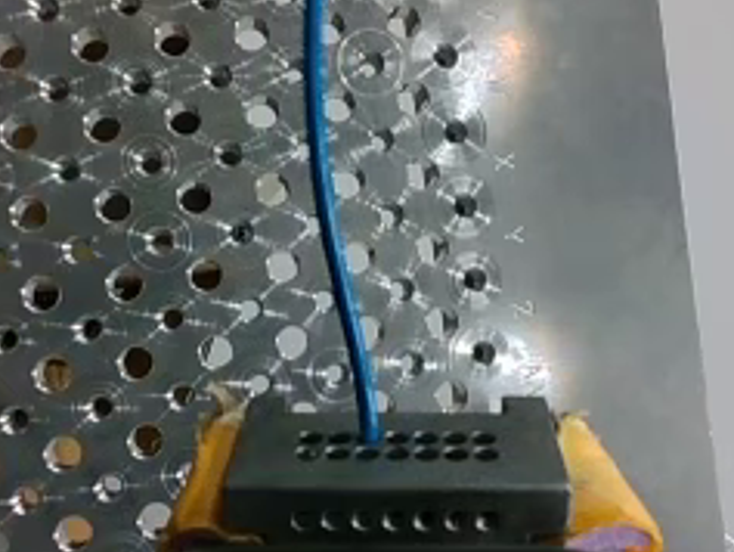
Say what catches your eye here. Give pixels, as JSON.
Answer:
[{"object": "blue cable", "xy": [326, 187]}, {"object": "black connector", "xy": [397, 463]}]

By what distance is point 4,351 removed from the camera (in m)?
0.231

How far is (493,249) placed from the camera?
251 millimetres

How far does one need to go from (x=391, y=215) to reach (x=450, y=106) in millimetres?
33

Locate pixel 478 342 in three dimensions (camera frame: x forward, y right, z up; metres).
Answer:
(0.249, 0.030, -0.018)

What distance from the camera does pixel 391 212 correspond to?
24.8 cm

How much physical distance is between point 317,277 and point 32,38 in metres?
0.091

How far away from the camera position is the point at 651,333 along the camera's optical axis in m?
0.256

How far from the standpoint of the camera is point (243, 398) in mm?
237

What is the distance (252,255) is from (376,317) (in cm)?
3.6

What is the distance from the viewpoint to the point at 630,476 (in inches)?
9.95

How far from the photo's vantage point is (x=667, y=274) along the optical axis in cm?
25.7

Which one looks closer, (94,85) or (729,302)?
(94,85)

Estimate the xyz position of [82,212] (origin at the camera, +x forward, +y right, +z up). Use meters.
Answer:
(0.236, -0.071, 0.016)

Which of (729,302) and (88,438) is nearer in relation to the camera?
(88,438)

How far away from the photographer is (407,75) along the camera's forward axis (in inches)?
9.84

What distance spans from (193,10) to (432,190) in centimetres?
7.6
